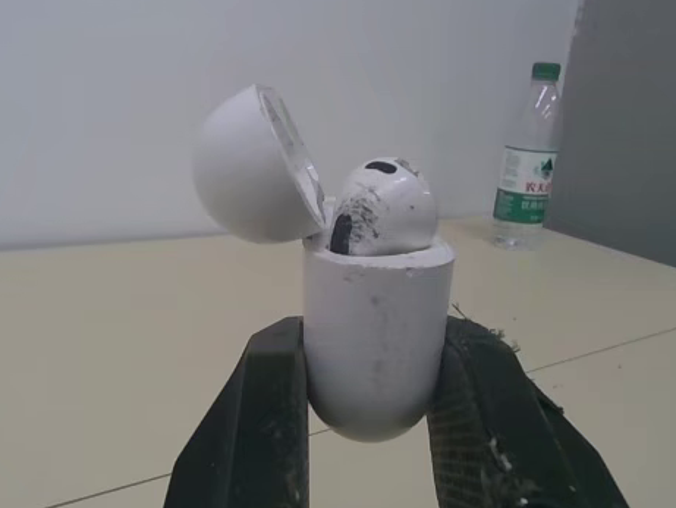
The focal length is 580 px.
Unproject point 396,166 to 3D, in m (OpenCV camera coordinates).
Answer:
(0.008, -0.012, 0.079)

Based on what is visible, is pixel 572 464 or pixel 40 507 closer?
pixel 572 464

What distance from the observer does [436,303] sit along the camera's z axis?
0.077 metres

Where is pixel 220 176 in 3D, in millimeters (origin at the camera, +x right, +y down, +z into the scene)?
(-14, -9, 70)

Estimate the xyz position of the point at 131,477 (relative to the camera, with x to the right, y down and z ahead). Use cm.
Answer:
(-9.7, 10.5, 26.2)

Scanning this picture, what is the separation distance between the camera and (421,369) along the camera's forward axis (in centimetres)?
7.8

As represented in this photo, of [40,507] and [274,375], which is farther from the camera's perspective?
[40,507]

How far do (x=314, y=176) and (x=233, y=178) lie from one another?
0.042ft

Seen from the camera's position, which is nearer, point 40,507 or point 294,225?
point 294,225

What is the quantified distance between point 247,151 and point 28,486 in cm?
25.2

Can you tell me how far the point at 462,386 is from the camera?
7.3 cm

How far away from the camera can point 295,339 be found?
0.267ft

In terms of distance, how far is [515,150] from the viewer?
0.710m

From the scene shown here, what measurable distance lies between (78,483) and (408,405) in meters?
0.234

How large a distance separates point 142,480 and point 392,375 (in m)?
0.227

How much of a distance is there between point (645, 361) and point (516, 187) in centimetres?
32.6

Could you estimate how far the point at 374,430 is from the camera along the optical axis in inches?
3.17

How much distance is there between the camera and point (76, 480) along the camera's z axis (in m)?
0.257

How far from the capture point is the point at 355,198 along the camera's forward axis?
0.250ft

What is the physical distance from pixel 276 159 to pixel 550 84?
70.0 cm

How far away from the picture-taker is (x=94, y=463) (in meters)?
0.269
